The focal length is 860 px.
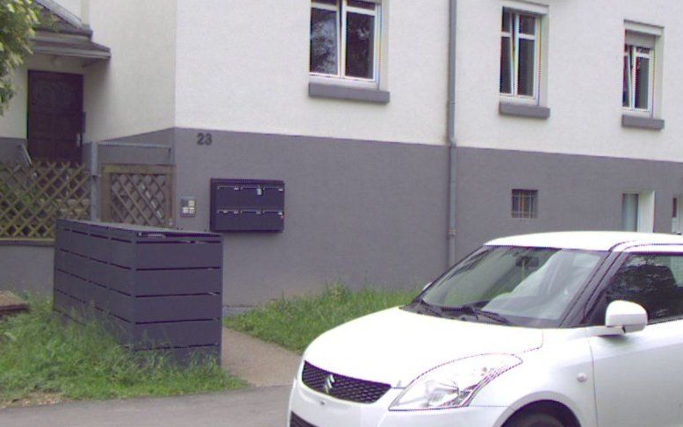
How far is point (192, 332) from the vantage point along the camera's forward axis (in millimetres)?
7442

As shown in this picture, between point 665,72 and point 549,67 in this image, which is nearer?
point 549,67

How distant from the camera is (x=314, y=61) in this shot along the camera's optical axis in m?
18.2

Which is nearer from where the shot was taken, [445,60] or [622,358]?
[622,358]

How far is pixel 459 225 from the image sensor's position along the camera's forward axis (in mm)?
14960

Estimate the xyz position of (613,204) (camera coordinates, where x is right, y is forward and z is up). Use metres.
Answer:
(5.23, 17.06, 0.16)

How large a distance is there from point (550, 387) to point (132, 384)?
3819mm

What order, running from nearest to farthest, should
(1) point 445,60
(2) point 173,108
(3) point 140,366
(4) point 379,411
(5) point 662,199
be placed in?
(4) point 379,411 < (3) point 140,366 < (2) point 173,108 < (1) point 445,60 < (5) point 662,199

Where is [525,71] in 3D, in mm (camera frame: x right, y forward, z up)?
(3729, 17918, 2777)

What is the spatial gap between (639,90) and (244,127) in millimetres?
9313

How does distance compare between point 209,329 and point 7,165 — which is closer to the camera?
point 209,329

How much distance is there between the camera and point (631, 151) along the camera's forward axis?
17.5 m

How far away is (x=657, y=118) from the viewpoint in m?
18.0

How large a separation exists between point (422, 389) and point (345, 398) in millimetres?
426

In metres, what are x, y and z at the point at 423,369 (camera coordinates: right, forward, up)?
(0.45, 4.79, -0.83)

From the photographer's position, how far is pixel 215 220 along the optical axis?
40.2ft

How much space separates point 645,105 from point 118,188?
11461 mm

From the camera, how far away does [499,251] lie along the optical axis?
50.6 ft

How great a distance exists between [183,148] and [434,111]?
4.63m

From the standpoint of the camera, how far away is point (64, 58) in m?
15.2

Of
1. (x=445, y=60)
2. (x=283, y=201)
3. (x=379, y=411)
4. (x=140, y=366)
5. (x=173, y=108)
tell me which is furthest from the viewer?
(x=445, y=60)

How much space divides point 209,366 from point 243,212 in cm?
513

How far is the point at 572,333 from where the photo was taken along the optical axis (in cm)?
480
